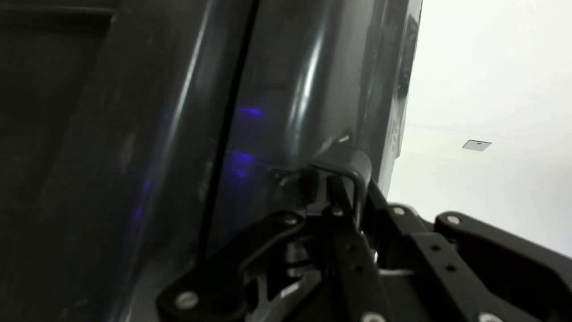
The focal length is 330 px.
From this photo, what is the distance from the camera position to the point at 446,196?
2147 millimetres

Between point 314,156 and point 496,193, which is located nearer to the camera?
point 314,156

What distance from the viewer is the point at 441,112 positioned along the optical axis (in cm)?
158.2

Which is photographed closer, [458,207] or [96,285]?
[96,285]

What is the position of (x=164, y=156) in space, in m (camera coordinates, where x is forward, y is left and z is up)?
(0.110, 0.041, 0.002)

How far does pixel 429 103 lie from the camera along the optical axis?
1.507 meters

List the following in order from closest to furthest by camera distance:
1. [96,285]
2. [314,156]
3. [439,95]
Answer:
[96,285] < [314,156] < [439,95]

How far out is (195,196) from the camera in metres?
0.122

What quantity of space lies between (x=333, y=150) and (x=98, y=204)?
0.091 meters

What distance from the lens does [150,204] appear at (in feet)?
0.354

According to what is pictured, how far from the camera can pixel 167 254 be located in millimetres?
115

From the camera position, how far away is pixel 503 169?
2.037 meters

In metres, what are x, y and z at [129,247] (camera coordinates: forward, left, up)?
(0.105, 0.050, -0.027)

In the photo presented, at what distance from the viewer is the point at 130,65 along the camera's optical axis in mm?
118

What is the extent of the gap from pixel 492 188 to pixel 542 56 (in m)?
1.263

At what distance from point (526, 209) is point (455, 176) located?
0.433 metres

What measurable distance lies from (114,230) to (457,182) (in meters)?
2.332

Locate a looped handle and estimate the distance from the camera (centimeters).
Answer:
[361,164], 14.1 centimeters
